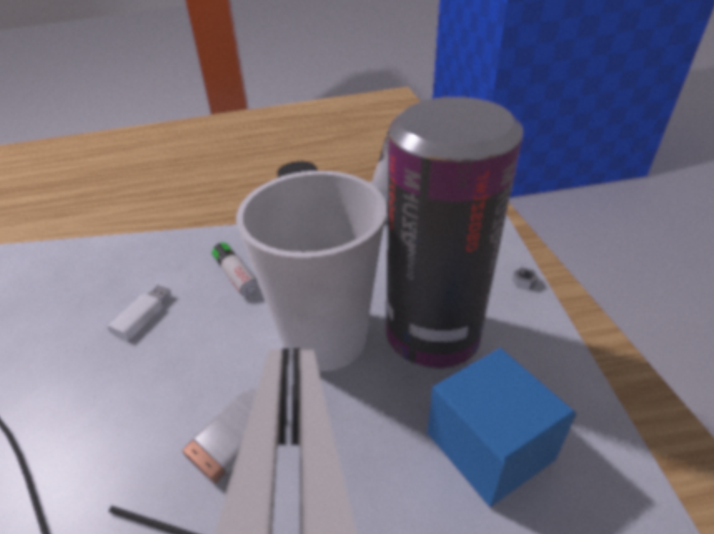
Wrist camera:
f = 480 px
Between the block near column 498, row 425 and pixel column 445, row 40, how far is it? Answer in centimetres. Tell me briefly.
Around 154.2cm.
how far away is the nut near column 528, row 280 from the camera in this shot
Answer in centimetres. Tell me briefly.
The depth is 31.3cm.
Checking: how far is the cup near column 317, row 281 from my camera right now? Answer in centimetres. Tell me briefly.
It's roughly 21.4cm from the lens.
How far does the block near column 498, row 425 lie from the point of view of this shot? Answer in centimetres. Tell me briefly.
Depth: 20.2cm.
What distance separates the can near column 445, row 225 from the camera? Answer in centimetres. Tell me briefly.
Estimated at 20.4cm.
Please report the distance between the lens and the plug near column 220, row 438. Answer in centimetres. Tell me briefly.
It's about 22.9cm away.
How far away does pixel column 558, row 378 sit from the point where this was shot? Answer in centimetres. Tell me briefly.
The depth is 26.7cm.
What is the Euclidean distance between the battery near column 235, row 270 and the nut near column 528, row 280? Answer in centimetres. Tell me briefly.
It's about 18.6cm.
